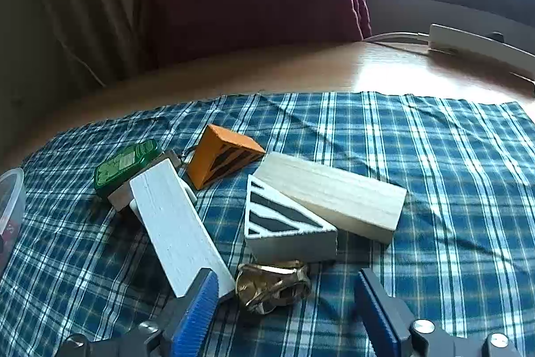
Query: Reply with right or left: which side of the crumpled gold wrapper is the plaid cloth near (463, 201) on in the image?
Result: right
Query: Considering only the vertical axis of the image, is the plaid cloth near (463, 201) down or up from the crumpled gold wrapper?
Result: up
